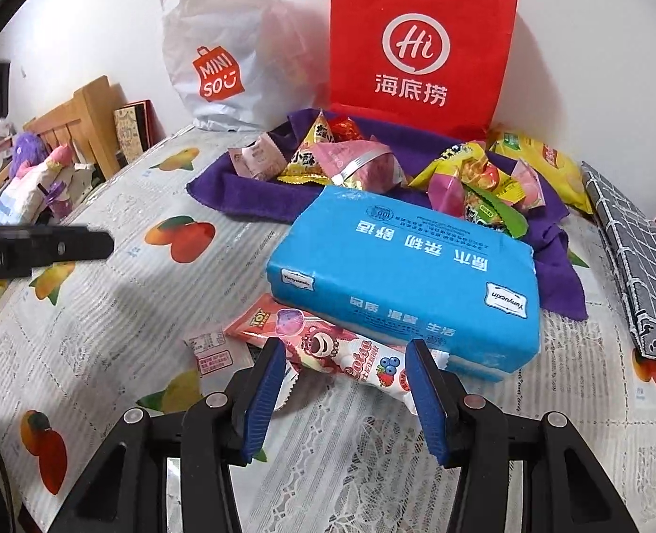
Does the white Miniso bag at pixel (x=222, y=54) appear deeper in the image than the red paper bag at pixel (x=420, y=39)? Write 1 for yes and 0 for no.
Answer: 1
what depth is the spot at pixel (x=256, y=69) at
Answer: roughly 32.3 cm
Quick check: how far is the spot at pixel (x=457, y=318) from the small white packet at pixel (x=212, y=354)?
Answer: roughly 13.2 cm
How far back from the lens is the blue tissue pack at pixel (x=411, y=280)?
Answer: roughly 14.2 cm
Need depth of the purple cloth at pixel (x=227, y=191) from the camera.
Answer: roughly 24.8 cm
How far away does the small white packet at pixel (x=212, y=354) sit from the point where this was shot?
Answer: roughly 15.2 cm
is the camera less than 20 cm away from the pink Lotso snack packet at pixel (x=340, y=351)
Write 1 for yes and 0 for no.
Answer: 1
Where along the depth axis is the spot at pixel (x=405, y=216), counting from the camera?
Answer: roughly 17.1 cm
